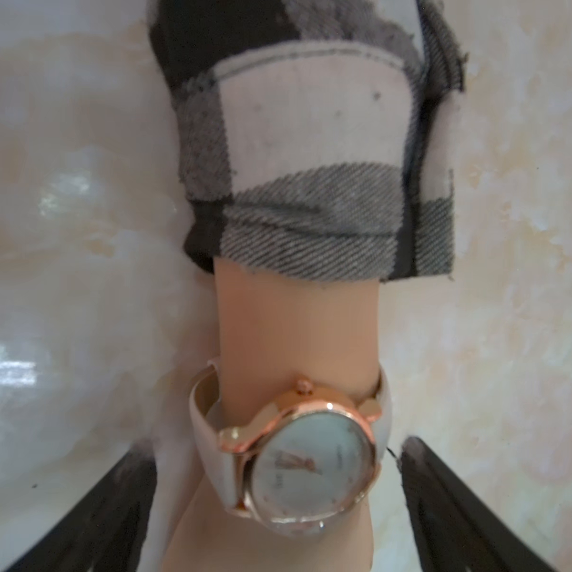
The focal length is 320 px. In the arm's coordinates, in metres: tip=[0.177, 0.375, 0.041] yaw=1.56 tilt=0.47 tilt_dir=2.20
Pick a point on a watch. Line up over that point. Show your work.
Watch: pixel (265, 467)
Going straight down, the gripper lands at: (273, 464)
Error right in the picture ≈ -0.009 m
Error up in the picture ≈ 0.013 m
Picture right, in the arm's axes = (cos(yaw), sin(yaw)) = (cos(1.56), sin(1.56)) = (0.011, 1.000)
Picture up, in the arm's axes = (-sin(yaw), cos(yaw)) = (-1.000, 0.011)
Move = error right × picture right + error up × picture up = -0.009 × (0.011, 1.000) + 0.013 × (-1.000, 0.011) = (-0.013, -0.009) m
New position = tip + move = (0.177, 0.375) + (-0.013, -0.009) = (0.164, 0.366) m
Distance to move = √((-0.013)² + (-0.009)²) = 0.016 m
Lined up to begin with (within 0.02 m)? 0.016 < 0.02, so yes
